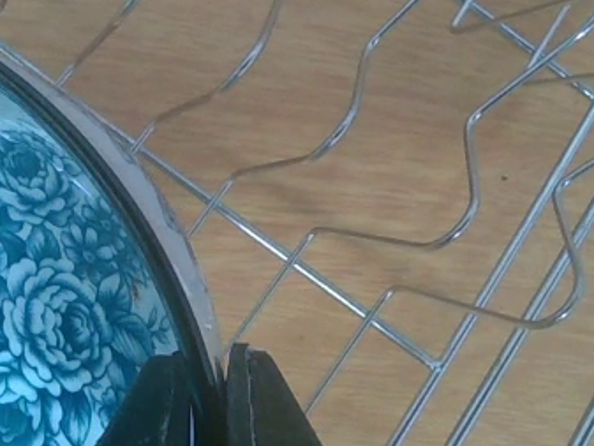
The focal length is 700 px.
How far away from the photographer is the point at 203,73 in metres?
0.243

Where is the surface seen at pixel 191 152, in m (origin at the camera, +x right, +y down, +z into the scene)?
(-0.037, -0.025, 0.240)

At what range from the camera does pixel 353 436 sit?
24.7 cm

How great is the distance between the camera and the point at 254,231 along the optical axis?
243mm

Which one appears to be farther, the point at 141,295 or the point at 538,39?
the point at 538,39

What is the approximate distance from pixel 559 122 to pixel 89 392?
0.212 meters

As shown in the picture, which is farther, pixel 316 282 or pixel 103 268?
pixel 316 282

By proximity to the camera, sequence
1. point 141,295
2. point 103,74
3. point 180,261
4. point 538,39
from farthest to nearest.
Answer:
point 538,39, point 103,74, point 141,295, point 180,261

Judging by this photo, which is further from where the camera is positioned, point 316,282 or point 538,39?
point 538,39

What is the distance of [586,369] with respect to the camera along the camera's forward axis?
27.0cm

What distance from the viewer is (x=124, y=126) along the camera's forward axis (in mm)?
235

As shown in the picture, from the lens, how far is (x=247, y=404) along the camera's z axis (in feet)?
0.254

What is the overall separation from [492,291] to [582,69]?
9.5 centimetres

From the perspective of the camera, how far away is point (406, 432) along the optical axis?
24.9 centimetres

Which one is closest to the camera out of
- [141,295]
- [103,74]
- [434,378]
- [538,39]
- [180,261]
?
[180,261]

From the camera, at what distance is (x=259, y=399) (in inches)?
3.05

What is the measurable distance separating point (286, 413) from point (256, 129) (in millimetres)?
180

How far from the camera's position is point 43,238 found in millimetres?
124

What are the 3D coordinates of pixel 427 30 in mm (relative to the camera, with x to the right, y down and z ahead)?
(49, -73, 265)

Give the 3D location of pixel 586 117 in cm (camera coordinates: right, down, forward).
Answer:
(10.8, -4.1, 27.5)

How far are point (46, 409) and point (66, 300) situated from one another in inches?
0.90

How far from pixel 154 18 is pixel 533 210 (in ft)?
0.506

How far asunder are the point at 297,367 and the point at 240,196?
0.061 metres
